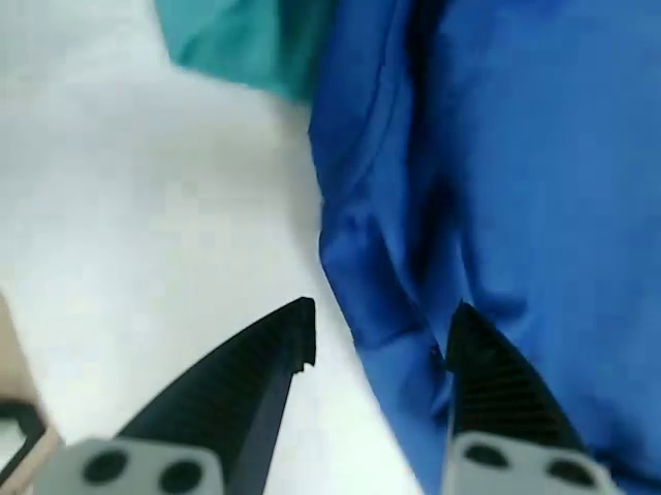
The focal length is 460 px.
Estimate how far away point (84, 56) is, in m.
0.16
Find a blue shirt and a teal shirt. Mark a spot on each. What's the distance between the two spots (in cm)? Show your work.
Blue shirt: pixel (515, 156), depth ≈ 17.4 cm
Teal shirt: pixel (243, 42), depth ≈ 15.7 cm
Difference across the image ≈ 10.4 cm
Depth difference = 17.4 - 15.7 = 1.7 cm
Total distance = sqrt(difference across the image^2 + depth difference^2) = sqrt(10.4^2 + 1.7^2) = 10.5 cm
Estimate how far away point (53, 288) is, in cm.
17.3
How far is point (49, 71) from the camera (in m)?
0.16
